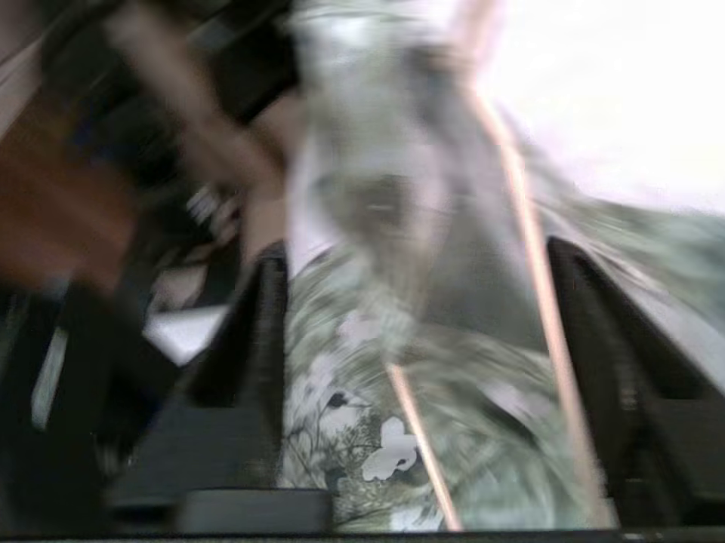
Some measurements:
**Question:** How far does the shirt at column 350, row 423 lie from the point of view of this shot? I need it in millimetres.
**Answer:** About 378 mm.

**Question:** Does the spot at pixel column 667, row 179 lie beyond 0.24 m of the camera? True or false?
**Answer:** true

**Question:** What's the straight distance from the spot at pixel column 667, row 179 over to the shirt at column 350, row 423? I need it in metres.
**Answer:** Around 0.310 m, point to point.

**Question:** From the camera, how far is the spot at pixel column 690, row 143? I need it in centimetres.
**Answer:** Estimated at 37.1 cm.

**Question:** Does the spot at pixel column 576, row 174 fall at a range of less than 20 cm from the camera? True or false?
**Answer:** false

